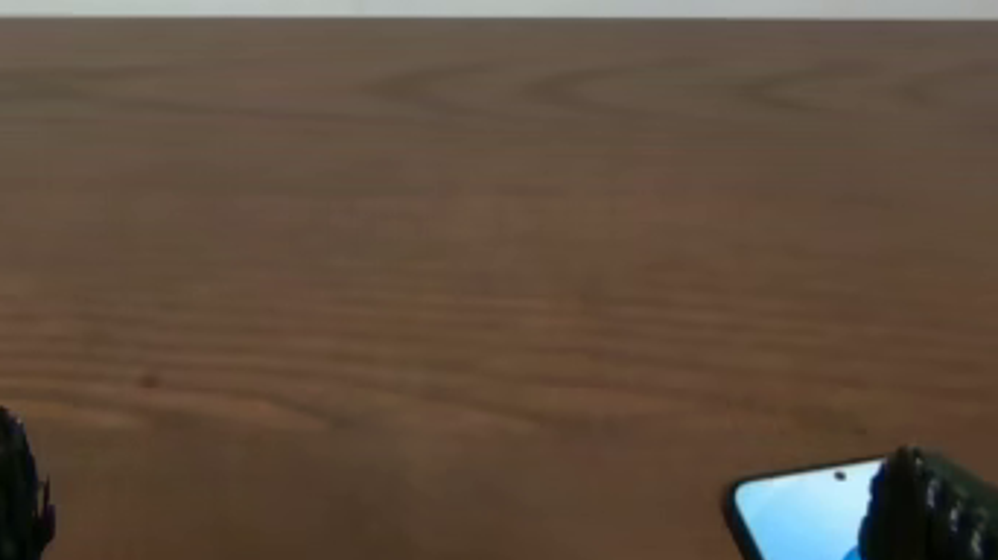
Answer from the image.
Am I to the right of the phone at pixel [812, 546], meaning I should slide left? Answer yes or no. no
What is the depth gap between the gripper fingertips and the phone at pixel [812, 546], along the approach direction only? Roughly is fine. 5 in
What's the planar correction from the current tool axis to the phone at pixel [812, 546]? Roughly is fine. 4 in right / 6 in down
